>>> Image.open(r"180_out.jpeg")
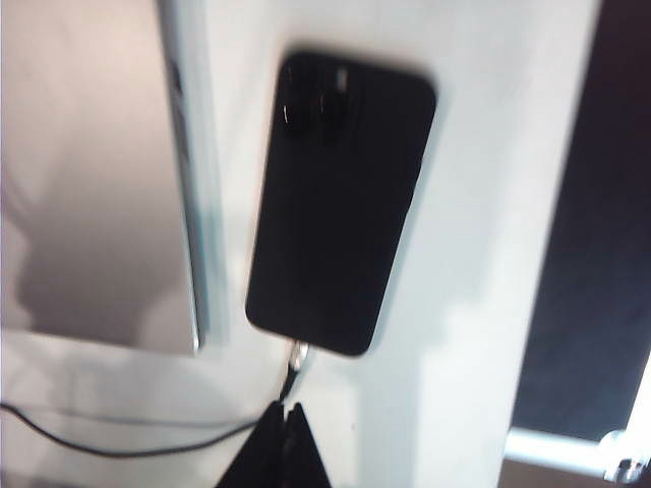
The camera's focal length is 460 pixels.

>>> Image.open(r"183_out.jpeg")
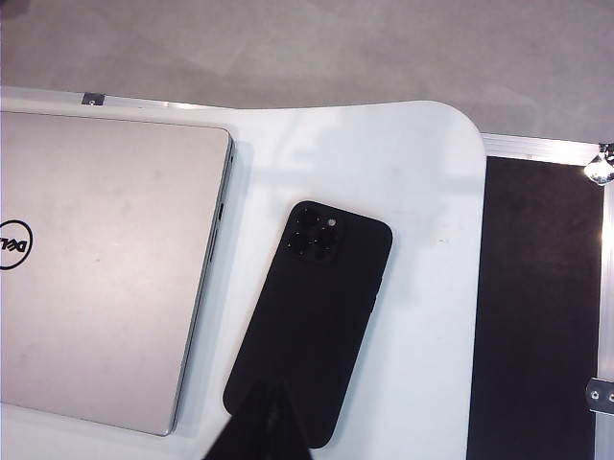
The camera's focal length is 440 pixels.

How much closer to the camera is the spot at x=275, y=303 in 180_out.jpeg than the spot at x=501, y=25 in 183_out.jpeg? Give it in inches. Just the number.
32.7

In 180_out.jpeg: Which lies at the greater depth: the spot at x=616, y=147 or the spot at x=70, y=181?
spot at x=70, y=181

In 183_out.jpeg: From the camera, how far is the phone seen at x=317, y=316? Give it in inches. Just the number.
12.0

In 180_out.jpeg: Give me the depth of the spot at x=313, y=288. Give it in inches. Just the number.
10.3

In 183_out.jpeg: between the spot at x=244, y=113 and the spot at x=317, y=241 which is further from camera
spot at x=244, y=113

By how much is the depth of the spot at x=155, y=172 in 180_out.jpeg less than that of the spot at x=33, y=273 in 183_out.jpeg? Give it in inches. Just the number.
3.4

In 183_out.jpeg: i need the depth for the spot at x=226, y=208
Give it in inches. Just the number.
13.7

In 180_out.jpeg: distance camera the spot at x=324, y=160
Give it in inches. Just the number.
9.1

